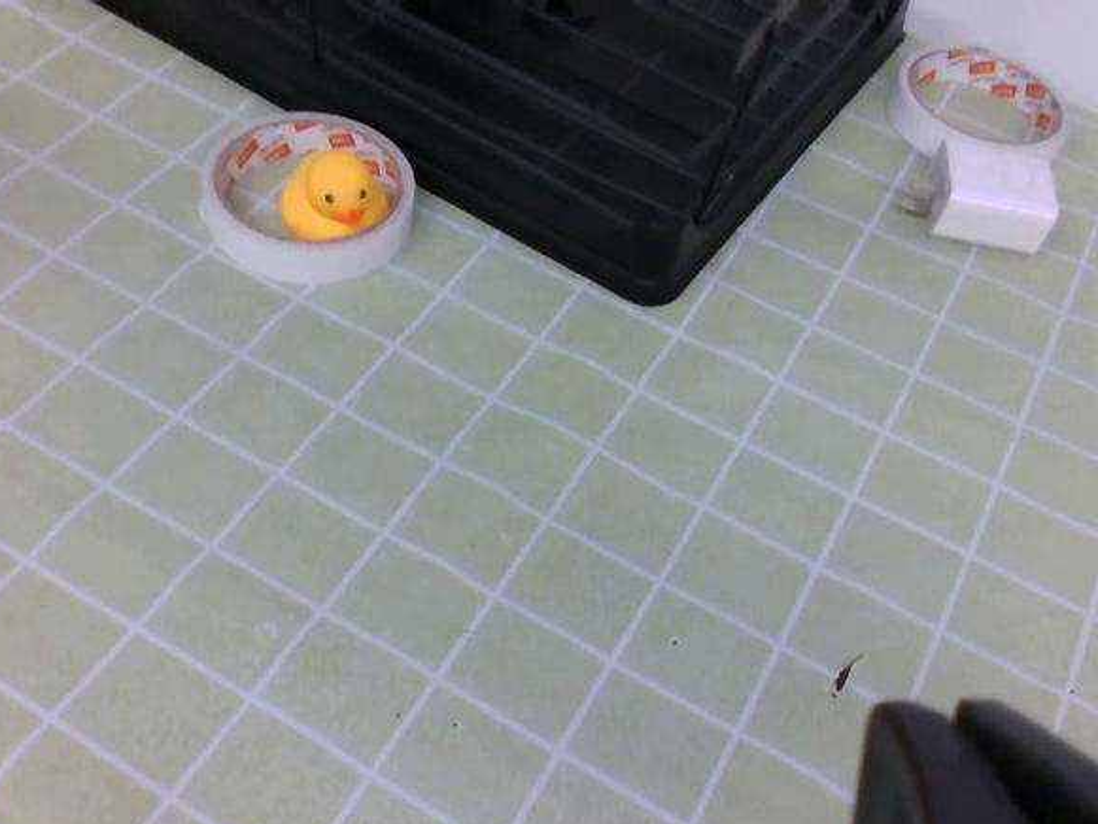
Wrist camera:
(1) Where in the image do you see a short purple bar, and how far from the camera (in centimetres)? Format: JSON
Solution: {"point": null, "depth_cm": null}
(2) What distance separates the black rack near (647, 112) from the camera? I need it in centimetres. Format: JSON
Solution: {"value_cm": 58.0}
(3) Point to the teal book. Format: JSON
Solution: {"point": null}
